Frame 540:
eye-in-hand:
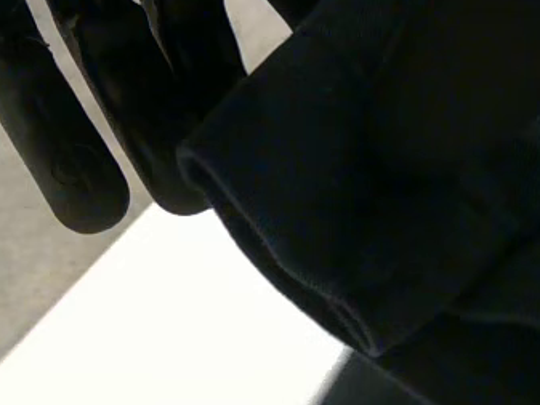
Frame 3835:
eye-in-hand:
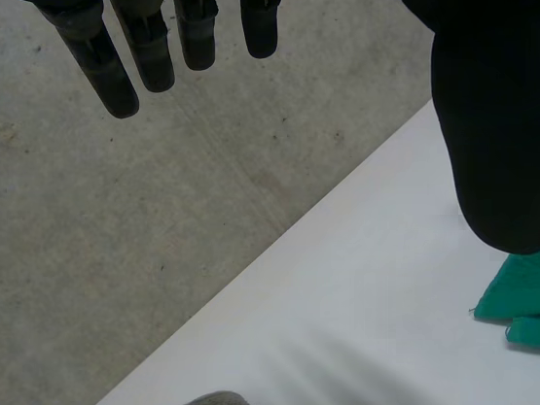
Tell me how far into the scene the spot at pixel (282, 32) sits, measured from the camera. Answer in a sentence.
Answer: The depth is 730 millimeters.
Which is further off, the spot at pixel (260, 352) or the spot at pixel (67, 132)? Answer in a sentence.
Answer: That would be the spot at pixel (67, 132).
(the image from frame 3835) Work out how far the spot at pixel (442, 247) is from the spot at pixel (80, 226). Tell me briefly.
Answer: Close to 527 millimeters.
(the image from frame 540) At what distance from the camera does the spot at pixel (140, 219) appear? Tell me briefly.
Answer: Roughly 650 millimeters from the viewpoint.
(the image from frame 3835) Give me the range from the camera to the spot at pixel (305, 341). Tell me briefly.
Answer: Maybe 386 millimeters.
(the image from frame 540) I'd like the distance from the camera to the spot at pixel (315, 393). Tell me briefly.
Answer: Approximately 287 millimeters.
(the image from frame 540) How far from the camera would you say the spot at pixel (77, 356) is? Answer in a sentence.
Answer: The depth is 490 millimeters.
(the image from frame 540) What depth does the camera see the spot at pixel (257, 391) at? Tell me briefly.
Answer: 315 millimeters from the camera.
